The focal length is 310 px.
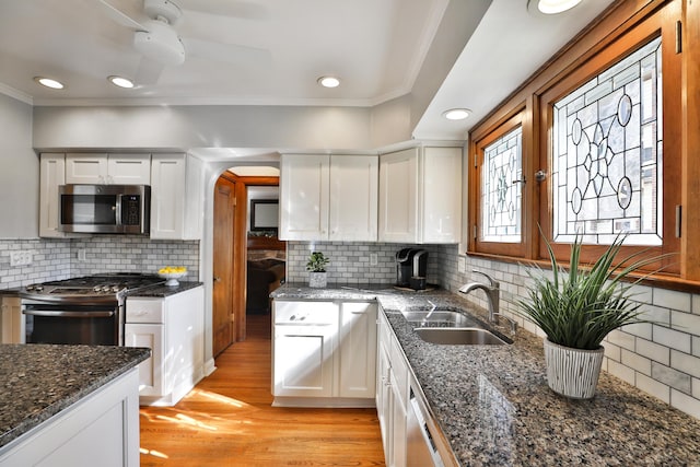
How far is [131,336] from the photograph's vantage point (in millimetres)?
2412

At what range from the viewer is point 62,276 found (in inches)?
120

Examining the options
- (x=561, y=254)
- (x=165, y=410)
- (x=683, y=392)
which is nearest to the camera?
(x=683, y=392)

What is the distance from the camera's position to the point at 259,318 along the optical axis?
5078 mm

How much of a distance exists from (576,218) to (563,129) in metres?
0.41

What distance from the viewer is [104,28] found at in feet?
5.84

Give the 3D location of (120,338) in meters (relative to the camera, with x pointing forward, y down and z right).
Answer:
(2.38, 0.80, -1.75)

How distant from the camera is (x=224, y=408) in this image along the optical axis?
2.48m

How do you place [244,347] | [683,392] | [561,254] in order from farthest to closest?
1. [244,347]
2. [561,254]
3. [683,392]

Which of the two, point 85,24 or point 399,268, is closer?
point 85,24

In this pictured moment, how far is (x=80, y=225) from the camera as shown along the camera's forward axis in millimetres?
2711

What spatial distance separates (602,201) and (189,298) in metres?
2.97

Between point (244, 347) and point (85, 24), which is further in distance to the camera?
point (244, 347)

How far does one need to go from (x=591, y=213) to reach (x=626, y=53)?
1.86 feet

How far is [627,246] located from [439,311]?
115 centimetres

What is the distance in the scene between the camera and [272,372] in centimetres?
248

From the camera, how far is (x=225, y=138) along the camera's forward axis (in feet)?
8.69

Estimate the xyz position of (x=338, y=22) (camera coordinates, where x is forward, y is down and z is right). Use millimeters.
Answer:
(1698, -1152, -63)

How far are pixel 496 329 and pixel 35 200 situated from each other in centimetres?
379

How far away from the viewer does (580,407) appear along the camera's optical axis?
32.8 inches

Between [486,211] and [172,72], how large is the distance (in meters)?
2.47

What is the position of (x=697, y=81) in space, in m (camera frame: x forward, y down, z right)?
(0.81, -0.39, 0.90)
